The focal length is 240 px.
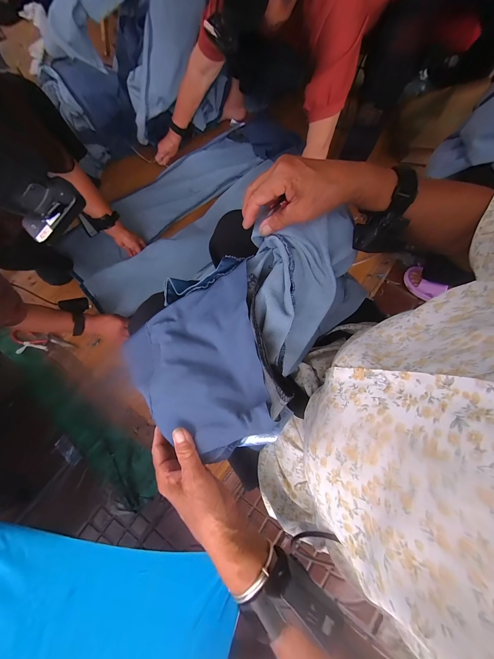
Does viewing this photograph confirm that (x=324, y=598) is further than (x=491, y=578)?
Yes

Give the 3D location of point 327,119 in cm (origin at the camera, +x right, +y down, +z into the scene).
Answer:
(21.4, -55.8, 63.7)

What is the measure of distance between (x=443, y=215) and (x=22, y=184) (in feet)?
1.84

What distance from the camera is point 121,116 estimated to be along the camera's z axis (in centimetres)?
86.2

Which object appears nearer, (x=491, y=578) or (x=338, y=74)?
(x=491, y=578)

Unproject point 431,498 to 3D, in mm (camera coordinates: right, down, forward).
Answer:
(117, 108, 152)

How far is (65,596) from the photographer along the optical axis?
0.21 meters

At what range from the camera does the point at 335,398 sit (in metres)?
0.23

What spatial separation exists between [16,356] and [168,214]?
710 mm

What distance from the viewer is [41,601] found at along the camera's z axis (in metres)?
0.19

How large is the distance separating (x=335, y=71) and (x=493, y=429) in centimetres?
76.2

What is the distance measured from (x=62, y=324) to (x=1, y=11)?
1582 millimetres

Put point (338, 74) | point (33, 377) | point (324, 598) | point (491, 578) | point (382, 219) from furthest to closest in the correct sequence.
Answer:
point (33, 377)
point (338, 74)
point (382, 219)
point (324, 598)
point (491, 578)

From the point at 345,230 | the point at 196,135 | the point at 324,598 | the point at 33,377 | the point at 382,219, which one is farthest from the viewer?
the point at 196,135

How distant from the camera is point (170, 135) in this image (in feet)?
2.89

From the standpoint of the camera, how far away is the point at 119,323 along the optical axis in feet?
2.36

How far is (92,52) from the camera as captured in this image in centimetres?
78.3

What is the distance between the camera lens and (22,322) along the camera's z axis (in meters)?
0.59

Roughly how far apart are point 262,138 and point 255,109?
5.69 inches

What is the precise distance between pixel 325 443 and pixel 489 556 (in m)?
0.11

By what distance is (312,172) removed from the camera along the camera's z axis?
24.8 centimetres

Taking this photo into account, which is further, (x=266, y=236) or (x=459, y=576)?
(x=266, y=236)

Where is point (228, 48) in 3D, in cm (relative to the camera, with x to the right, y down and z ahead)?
(-4.2, -63.6, 54.2)
